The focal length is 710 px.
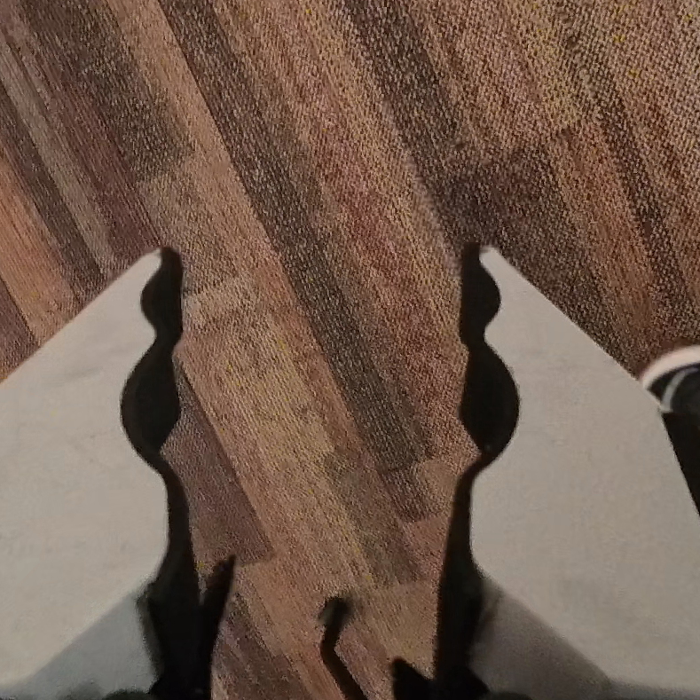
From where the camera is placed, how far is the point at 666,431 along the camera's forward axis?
91mm

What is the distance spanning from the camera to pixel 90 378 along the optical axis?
0.10m

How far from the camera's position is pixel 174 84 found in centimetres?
106.6

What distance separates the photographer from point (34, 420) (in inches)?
3.50

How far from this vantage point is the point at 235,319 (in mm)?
1179

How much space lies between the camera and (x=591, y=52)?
0.93m

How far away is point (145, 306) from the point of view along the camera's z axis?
4.45 inches

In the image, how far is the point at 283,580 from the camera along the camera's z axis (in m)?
1.34
